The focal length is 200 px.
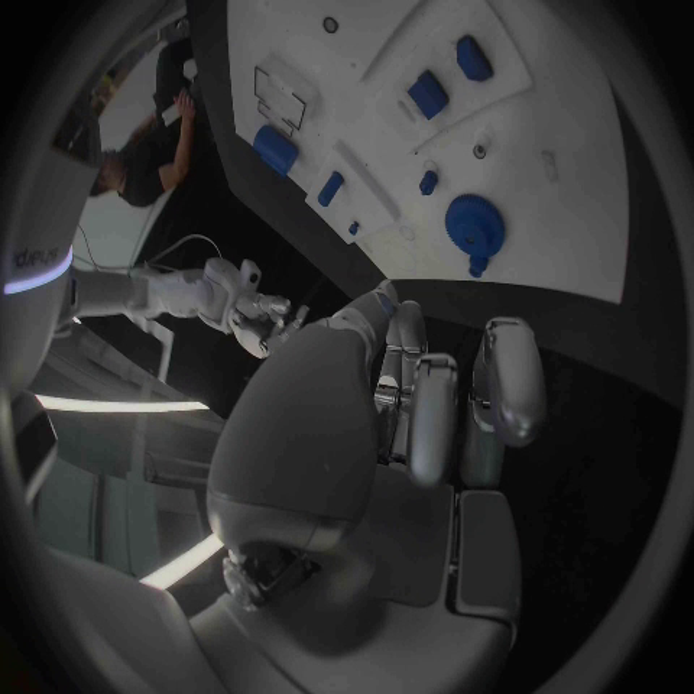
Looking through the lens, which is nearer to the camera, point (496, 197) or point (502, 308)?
point (496, 197)

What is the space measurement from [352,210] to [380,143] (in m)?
0.115

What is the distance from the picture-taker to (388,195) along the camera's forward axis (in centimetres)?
21.5

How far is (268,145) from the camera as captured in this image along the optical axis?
8.22 inches

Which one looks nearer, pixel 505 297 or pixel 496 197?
pixel 496 197

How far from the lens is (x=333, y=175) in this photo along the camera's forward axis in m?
0.212

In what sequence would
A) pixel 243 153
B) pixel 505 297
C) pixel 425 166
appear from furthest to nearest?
pixel 243 153
pixel 505 297
pixel 425 166

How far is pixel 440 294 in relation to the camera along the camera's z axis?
1.064 ft

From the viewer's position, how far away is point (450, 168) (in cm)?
13.3

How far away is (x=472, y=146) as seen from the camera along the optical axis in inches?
4.08

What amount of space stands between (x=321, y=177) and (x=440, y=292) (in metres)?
0.243

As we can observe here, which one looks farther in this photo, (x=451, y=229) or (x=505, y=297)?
(x=505, y=297)

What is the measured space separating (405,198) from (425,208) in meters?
0.026

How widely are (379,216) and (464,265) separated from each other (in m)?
0.123

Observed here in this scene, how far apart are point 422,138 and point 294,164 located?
23.5 cm

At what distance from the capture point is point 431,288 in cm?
33.0

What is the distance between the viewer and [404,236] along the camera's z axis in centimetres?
26.4

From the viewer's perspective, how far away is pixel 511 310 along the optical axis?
216mm

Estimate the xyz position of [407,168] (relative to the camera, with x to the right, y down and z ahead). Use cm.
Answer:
(5.7, -14.5, 16.4)

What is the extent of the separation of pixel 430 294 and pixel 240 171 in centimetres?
53.9

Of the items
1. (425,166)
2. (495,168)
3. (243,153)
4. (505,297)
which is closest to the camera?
(495,168)

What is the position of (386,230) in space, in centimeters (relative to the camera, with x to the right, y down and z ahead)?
(5.5, -14.3, 27.9)

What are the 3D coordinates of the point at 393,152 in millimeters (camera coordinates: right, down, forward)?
(43, -154, 156)
